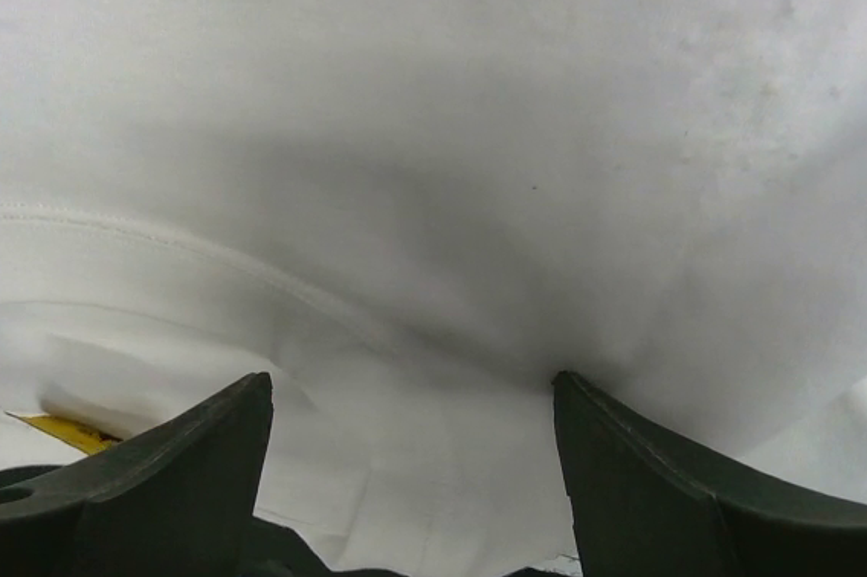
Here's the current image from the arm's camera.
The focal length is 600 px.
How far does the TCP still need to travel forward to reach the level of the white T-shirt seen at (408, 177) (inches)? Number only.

0.7

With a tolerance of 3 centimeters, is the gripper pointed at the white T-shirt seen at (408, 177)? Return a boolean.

false

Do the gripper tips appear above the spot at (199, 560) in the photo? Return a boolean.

true

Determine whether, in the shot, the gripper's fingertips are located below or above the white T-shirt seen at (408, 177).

below

